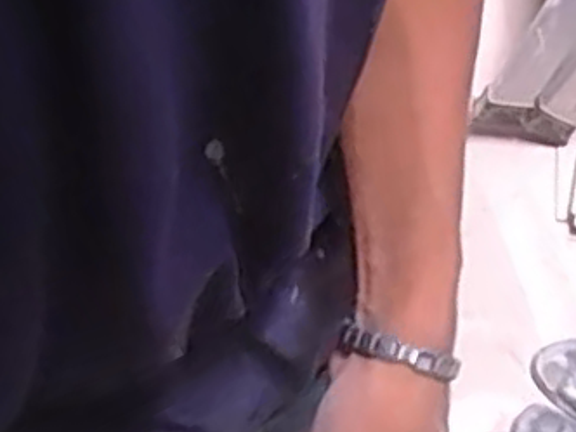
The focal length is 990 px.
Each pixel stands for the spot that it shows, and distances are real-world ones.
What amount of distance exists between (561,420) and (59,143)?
1.225 m

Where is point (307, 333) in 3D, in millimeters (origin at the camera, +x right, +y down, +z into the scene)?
(11, 64, 536)

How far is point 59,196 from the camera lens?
30.4 cm

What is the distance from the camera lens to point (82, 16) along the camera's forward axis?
0.252 m

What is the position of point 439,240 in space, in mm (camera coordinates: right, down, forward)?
(64, 10, 412)

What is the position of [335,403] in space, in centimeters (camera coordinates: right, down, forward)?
(2.0, 7.8, 41.1)

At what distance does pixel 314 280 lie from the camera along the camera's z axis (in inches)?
20.14

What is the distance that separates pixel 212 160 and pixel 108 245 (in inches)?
1.81

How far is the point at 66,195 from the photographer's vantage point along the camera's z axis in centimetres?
30.4

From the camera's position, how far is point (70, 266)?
32.8 cm

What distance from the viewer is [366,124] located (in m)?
0.426

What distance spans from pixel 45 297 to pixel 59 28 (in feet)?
0.387

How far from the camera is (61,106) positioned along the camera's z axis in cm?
27.6

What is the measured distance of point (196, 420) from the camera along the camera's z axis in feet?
1.742

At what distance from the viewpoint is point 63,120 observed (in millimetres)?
281
